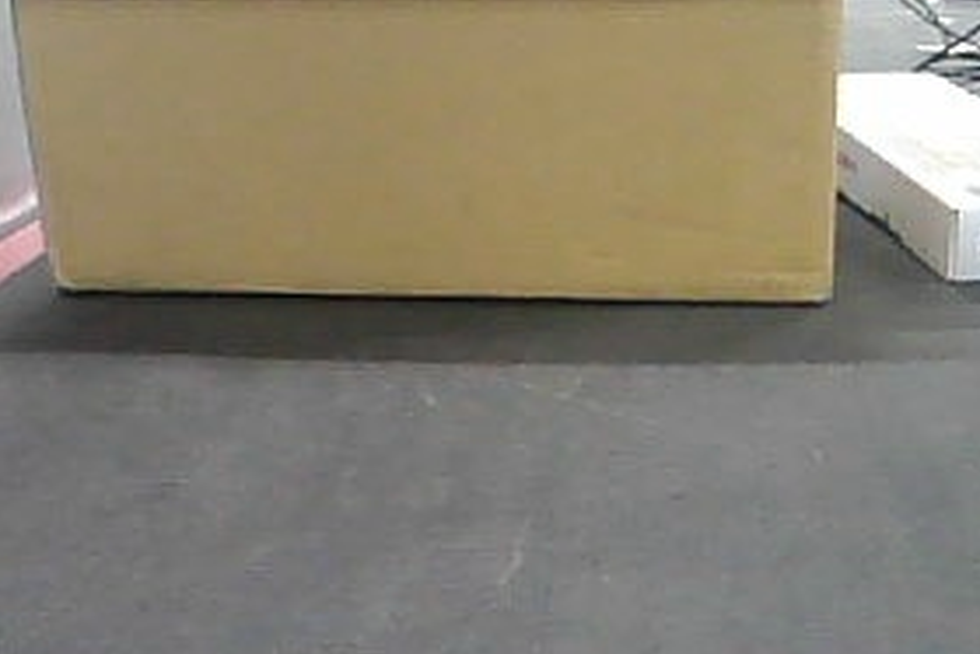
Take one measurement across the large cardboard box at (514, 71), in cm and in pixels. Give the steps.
Real span ~ 43.9 cm
Edges: (21, 68), (833, 74)
Span in the image = sqrt((833 - 21)**2 + (74 - 68)**2) = 812 px
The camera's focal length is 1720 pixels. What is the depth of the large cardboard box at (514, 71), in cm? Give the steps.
Distance = focal length * real span / span in the image = 1720 * 43.9 / 812 = 93.0 cm
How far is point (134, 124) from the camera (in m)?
0.95
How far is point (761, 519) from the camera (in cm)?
67.1
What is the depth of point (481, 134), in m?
0.94
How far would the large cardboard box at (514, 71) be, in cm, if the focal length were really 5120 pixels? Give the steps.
Distance = focal length * real span / span in the image = 5120 * 43.9 / 812 = 276.8 cm
